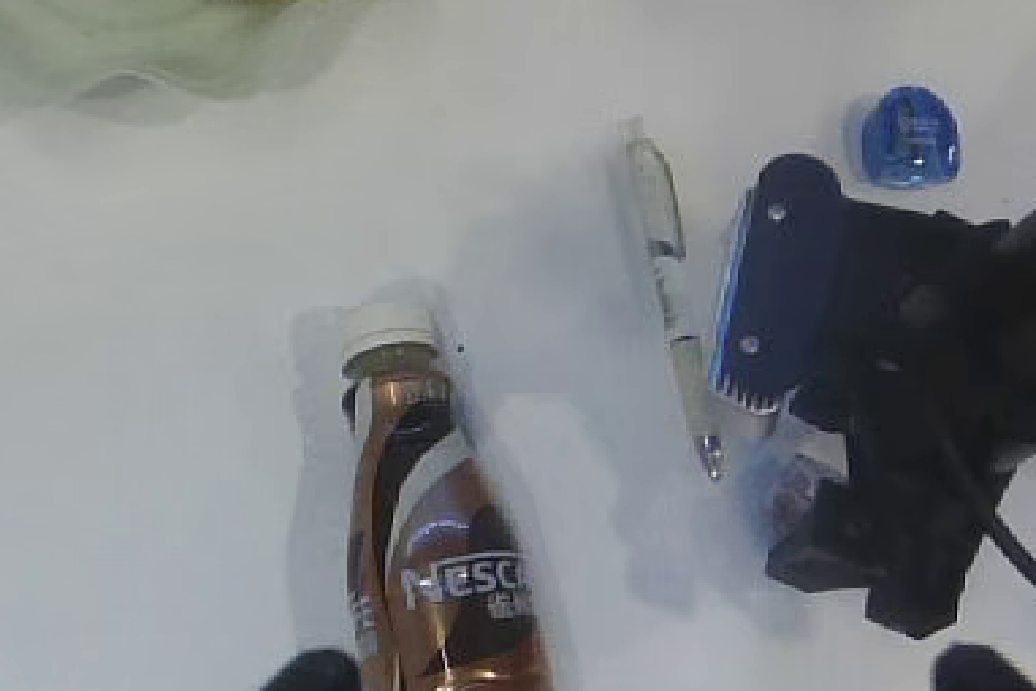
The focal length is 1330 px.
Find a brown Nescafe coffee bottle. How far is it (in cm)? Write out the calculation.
Location: (448, 640)
Edge pixels: (349, 565), (510, 529)
Span in pixels = sqrt((510 - 349)^2 + (565 - 529)^2) = 165 px
Physical span: about 5.2 cm
Depth = focal length * physical span / span in pixels = 1330 * 5.2 / 165 = 41.9 cm
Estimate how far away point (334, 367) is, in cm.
48.1
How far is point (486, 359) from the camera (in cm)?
49.5
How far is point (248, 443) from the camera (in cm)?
46.6
